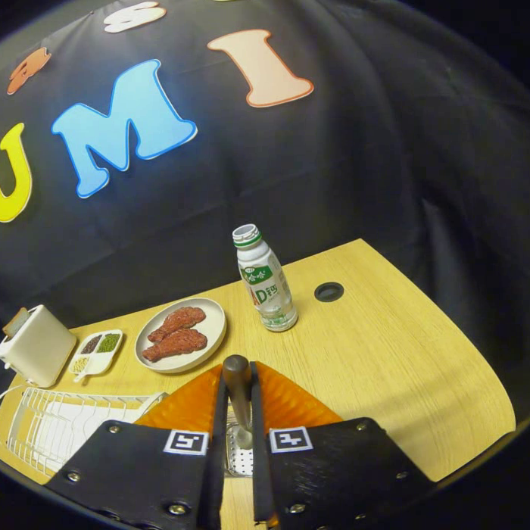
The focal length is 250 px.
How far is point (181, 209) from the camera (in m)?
0.532
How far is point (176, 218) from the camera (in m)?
0.541
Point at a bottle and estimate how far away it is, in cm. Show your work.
Pixel: (260, 271)
Opposite edges: (246, 286), (281, 269)
Apparent size = sqrt((281 - 246)**2 + (286 - 269)**2) = 39 px
Actual size ~ 5.4 cm
Depth = focal length * actual size / apparent size = 250 * 5.4 / 39 = 34.6 cm
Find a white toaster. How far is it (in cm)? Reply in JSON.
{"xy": [35, 350], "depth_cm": 40.8}
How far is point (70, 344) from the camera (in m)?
0.534
